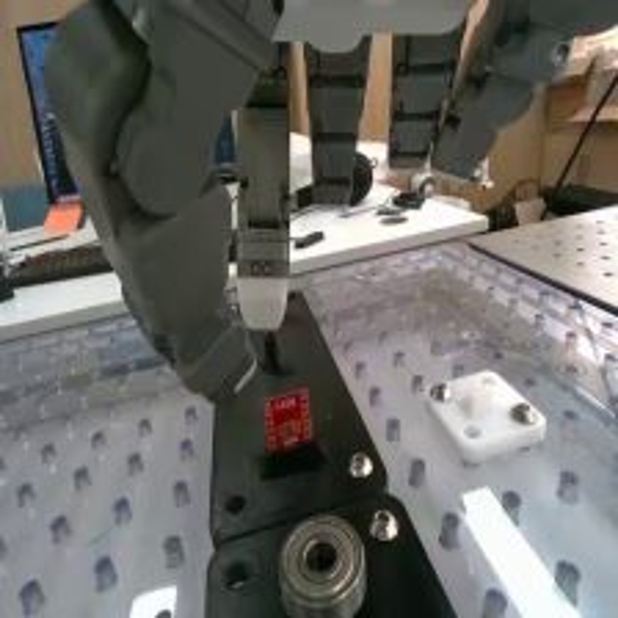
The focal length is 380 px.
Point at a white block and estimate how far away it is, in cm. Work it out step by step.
Position in the image: (486, 415)
Opposite edges: (445, 428), (528, 400)
Size in pixels = √((528 - 445)² + (428 - 400)²) = 88 px
Real size ≈ 3.8 cm
Distance from the camera = focal length · real size / size in pixels = 380 · 3.8 / 88 = 16.4 cm
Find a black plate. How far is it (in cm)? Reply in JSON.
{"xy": [337, 481], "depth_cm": 14.6}
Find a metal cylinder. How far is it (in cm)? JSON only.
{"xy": [321, 564], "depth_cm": 10.8}
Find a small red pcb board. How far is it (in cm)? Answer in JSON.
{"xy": [288, 420], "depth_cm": 15.6}
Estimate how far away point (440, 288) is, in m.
0.308
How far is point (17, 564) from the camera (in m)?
0.145
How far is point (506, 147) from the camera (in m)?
2.788
